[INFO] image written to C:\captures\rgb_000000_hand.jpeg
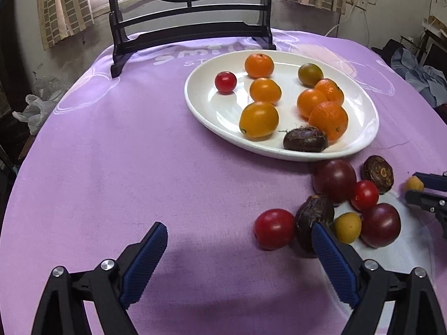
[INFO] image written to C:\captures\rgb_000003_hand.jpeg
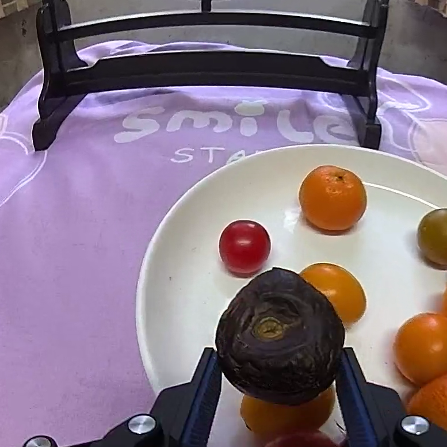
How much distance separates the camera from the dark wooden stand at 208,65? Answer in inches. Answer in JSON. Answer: {"result_in": 12.7}
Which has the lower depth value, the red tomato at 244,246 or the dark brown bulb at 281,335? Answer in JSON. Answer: {"result": "dark brown bulb"}
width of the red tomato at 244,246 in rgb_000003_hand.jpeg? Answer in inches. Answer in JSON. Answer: {"result_in": 1.2}
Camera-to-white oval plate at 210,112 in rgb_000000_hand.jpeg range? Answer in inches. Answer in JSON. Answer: {"result_in": 8.8}
